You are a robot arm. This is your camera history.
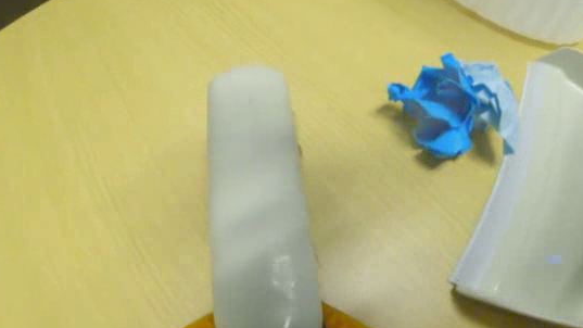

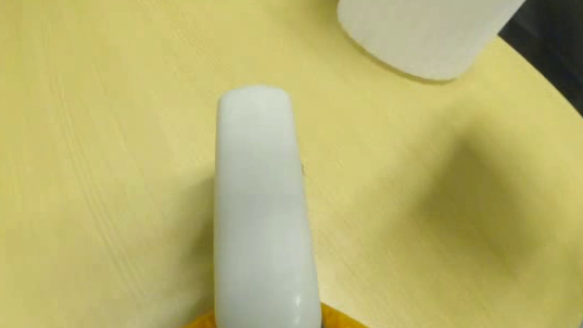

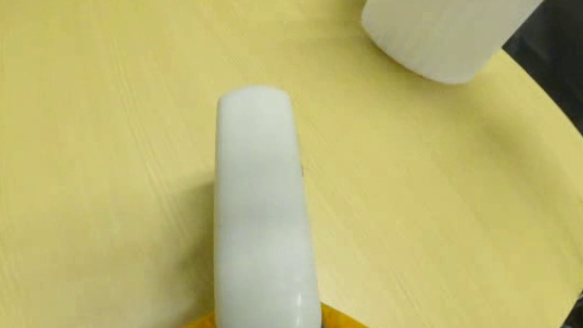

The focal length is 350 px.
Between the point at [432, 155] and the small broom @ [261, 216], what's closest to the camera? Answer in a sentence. Of the point at [432, 155] and the small broom @ [261, 216], nearest the camera position is the small broom @ [261, 216].
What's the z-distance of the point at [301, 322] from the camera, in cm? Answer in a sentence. The distance from the camera to the point at [301, 322] comes out to 11.1 cm.
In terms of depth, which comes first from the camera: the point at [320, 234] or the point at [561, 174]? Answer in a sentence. Looking at the point at [320, 234] and the point at [561, 174], what sits nearer the lens is the point at [320, 234].
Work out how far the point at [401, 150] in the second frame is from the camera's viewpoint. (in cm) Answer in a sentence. Along the camera's viewing axis, the point at [401, 150] in the second frame is 32.5 cm out.
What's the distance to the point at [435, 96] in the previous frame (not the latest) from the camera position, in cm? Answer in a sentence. The distance from the camera to the point at [435, 96] in the previous frame (not the latest) comes out to 40.2 cm.
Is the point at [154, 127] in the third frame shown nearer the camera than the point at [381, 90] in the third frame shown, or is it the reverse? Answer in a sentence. Weighing the point at [154, 127] in the third frame shown against the point at [381, 90] in the third frame shown for camera distance, the nearer is the point at [154, 127] in the third frame shown.
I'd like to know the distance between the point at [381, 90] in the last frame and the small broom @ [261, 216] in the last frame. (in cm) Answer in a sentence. Measured in 3D, the distance from the point at [381, 90] in the last frame to the small broom @ [261, 216] in the last frame is 32.8 cm.
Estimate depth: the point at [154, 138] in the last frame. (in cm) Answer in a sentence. The depth of the point at [154, 138] in the last frame is 27.1 cm.
